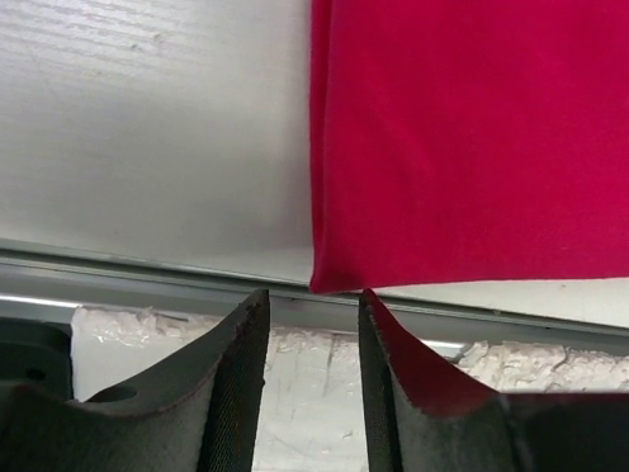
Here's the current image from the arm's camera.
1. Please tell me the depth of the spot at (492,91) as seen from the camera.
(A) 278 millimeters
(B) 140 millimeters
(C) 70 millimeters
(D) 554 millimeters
B
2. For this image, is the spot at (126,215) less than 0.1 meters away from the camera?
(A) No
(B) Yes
A
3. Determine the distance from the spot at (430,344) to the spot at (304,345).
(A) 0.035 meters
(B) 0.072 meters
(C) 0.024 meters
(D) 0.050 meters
D
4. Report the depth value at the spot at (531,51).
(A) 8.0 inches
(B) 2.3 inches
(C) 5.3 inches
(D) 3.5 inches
C
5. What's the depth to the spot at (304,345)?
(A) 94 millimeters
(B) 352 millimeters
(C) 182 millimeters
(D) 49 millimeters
C
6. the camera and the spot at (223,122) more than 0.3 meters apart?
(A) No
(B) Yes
A
